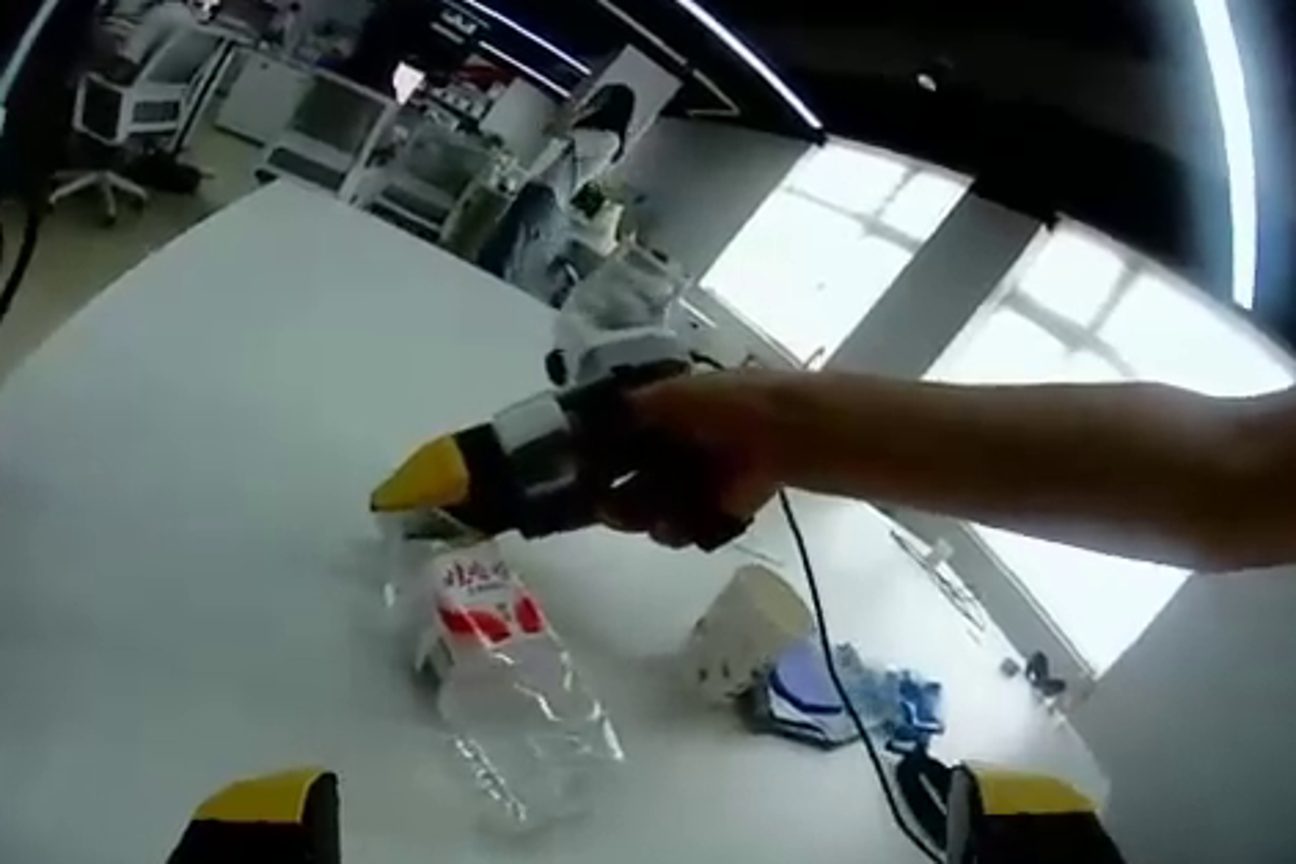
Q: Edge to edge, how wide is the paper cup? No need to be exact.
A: Probably around 5 centimeters.
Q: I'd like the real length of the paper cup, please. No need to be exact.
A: Looks like 9 centimeters.
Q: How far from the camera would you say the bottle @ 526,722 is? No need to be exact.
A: Maybe 21 centimeters.
